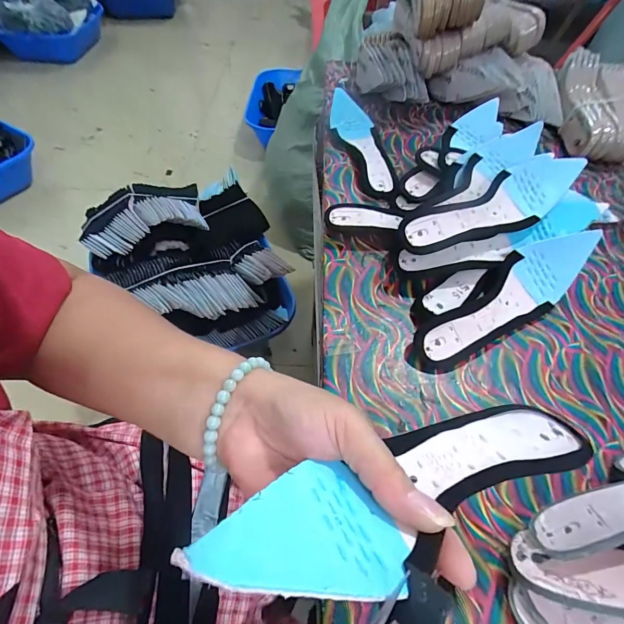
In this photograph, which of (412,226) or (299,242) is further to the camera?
(299,242)

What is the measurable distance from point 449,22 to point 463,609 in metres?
0.716

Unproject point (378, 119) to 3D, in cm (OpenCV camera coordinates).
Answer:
(11.9, -34.6, 65.0)

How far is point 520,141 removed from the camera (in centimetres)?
46.4

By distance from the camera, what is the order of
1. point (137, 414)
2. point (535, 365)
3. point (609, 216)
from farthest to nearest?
point (609, 216), point (535, 365), point (137, 414)

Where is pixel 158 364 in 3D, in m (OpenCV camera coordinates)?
(-0.100, 0.034, 0.236)

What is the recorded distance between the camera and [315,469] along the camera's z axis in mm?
180

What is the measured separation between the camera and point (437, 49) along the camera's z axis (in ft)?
1.892

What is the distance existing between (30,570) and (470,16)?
0.803 meters

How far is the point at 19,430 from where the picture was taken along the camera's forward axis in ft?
0.707

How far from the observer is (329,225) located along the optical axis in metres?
0.449

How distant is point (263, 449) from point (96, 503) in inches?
8.76

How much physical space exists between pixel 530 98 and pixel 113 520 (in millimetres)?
803

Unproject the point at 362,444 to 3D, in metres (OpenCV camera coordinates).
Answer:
(0.025, 0.066, 0.179)

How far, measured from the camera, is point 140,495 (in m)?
0.349

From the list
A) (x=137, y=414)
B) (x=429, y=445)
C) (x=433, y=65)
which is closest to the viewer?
(x=429, y=445)

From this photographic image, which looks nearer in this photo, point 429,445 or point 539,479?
point 429,445

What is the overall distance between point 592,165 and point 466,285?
375mm

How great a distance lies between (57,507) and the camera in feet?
0.931

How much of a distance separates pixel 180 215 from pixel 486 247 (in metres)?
0.806

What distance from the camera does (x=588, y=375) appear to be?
35.9cm

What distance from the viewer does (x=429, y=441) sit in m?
0.212

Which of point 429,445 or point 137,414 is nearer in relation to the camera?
point 429,445
